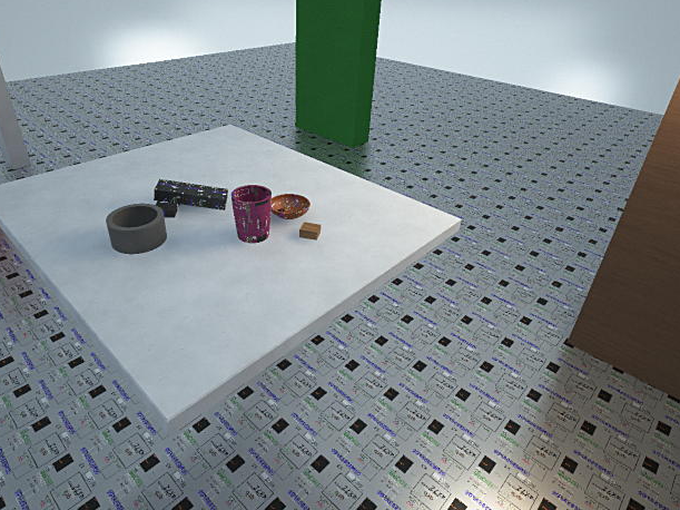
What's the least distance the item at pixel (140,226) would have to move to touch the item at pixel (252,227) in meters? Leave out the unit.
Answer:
0.123
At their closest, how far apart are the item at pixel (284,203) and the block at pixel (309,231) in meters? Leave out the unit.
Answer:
0.025
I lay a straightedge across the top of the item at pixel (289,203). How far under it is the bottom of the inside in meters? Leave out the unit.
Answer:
0.021
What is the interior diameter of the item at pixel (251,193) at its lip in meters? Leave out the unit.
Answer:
0.063
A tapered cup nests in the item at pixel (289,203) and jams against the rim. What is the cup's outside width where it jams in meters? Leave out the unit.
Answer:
0.079
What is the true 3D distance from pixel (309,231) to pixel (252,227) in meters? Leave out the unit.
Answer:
0.107
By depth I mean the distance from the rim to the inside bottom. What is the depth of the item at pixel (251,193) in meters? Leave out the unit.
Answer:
0.084
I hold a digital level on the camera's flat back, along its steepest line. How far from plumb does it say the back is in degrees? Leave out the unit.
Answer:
35
